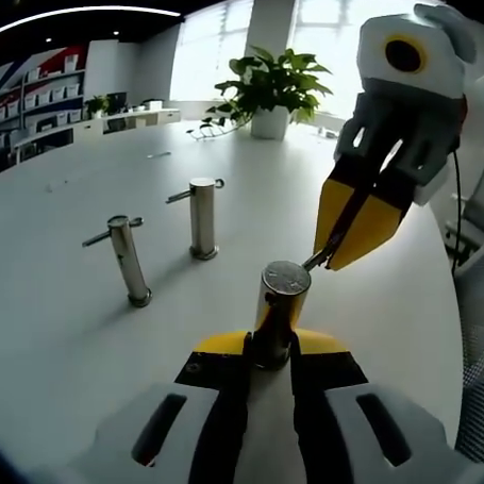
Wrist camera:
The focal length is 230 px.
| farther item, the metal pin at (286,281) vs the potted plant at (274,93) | the potted plant |
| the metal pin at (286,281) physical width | 17 mm |
